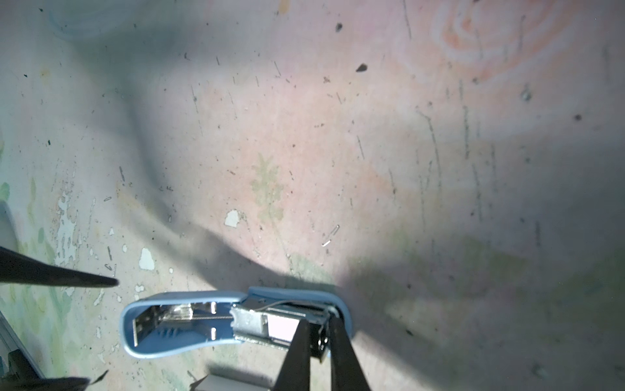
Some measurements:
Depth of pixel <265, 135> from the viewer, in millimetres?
Around 117 millimetres.
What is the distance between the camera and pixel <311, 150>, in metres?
The depth is 0.106 metres.
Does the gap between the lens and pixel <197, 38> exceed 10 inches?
no
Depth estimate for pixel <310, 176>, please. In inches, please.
I'd say 4.2 inches.
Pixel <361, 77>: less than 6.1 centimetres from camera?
no
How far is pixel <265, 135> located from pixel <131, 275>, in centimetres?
About 17.2 centimetres apart.
